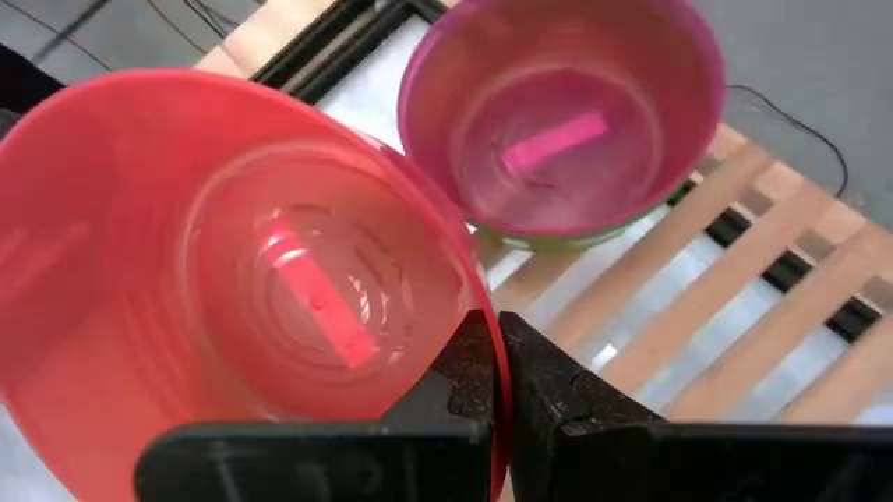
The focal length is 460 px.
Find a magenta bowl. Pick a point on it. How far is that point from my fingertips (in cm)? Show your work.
Where the fingertips would meet: at (497, 331), depth ≈ 10.9 cm
Magenta bowl: at (567, 119), depth ≈ 21.1 cm
Forward = object depth - fingertip depth = 21.1 - 10.9 = 10.2 cm
Right of the fingertips ≈ 4.3 cm
Down from the fingertips ≈ -8.1 cm
Total distance = √(forward² + right² + down²) = √(10.2² + 4.3² + (-8.1)²) = 13.7 cm
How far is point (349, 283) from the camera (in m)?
0.145
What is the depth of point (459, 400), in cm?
6.4
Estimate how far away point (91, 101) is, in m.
0.104
